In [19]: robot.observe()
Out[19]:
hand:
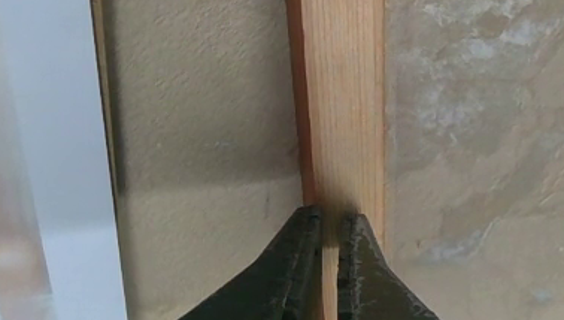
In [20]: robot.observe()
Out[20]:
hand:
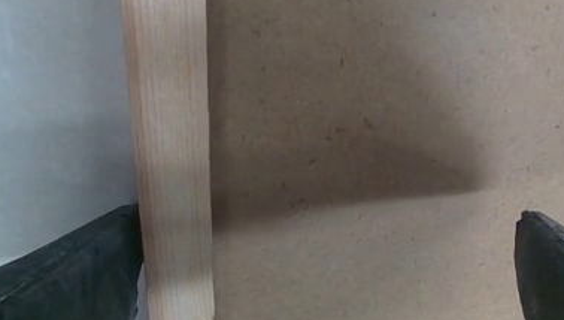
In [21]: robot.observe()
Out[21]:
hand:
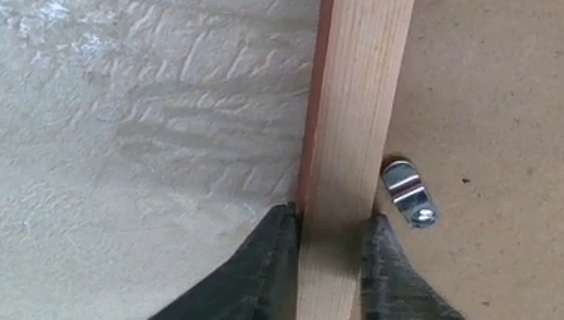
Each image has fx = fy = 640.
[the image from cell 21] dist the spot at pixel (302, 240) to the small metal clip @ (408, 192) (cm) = 2.6
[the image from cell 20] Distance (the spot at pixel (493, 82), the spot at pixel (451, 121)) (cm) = 1.3
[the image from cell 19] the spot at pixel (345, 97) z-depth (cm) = 13.4
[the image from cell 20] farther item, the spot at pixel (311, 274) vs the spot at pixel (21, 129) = spot at pixel (311, 274)
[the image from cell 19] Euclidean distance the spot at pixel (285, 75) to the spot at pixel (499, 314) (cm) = 12.3
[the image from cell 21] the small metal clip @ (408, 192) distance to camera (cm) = 14.6
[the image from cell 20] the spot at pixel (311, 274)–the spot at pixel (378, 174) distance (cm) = 3.2
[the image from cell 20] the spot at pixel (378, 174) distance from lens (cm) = 15.2
